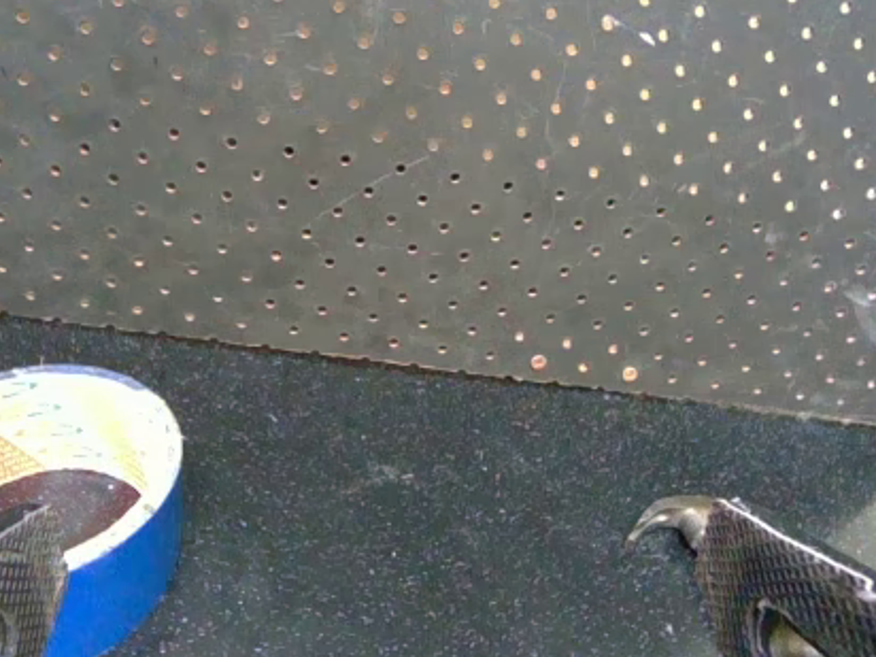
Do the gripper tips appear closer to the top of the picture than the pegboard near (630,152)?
no
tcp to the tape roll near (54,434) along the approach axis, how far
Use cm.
12.5
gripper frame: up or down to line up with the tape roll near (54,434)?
down
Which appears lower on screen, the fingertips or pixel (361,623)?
pixel (361,623)
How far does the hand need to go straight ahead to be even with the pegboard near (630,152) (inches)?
9.8
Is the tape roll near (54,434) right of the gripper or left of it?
left
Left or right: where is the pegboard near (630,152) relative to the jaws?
right
